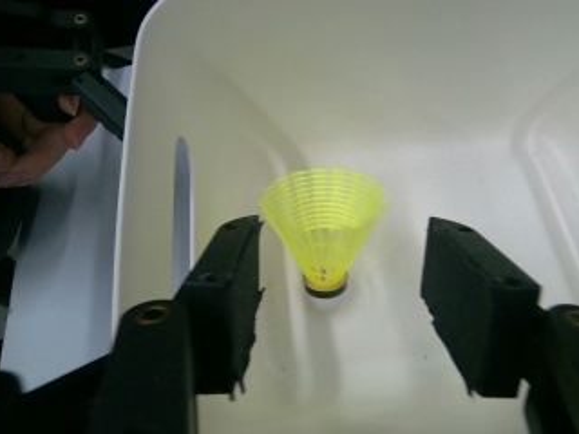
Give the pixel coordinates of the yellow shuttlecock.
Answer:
(324, 228)

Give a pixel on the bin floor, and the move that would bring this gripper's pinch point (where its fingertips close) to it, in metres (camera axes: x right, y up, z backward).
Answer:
(427, 353), offset (0.071, -0.076, -0.123)

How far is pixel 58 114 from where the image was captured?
0.21 m

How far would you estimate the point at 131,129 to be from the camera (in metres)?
0.14

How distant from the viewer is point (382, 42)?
0.706ft

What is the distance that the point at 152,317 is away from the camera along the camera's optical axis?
0.223ft

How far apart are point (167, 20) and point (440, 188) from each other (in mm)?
202

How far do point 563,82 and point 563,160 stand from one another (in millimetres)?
54

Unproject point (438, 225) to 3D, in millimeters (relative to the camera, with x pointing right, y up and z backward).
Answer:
(38, -2, -100)

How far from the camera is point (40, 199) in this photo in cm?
30.7

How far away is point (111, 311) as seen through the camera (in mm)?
267

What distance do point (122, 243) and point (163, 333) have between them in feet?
0.23

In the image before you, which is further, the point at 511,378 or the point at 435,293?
the point at 435,293

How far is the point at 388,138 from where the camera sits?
0.28 meters

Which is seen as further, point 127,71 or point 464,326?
point 127,71

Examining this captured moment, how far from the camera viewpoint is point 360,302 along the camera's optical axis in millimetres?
251

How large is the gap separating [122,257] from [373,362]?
0.562 feet

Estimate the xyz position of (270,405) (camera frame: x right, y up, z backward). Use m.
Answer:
(-0.011, -0.113, -0.235)

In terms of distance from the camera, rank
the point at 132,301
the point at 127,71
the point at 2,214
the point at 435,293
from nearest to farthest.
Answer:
the point at 435,293 → the point at 132,301 → the point at 2,214 → the point at 127,71
